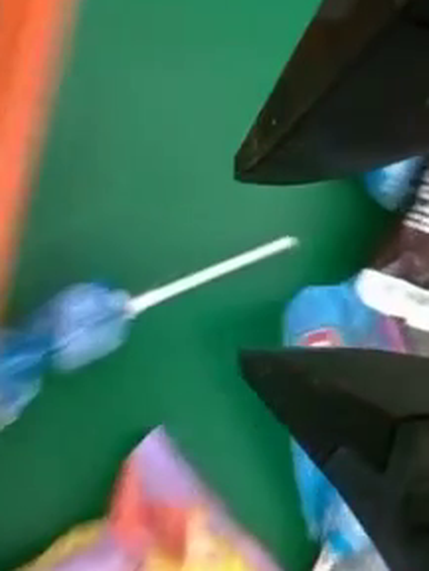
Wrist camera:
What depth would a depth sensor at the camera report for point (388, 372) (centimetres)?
8.2 centimetres.
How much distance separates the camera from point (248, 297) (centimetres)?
18.9 centimetres.
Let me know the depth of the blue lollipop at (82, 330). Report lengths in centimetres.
15.9 centimetres.
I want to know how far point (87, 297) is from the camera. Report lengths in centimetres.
16.1 centimetres.
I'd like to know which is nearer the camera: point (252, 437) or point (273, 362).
Point (273, 362).
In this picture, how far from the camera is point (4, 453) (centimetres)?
16.4 centimetres.
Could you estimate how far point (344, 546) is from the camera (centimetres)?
17.4 centimetres.
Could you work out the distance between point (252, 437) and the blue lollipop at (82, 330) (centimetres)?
6.1 centimetres.
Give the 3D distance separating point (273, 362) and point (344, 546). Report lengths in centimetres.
10.7 centimetres.
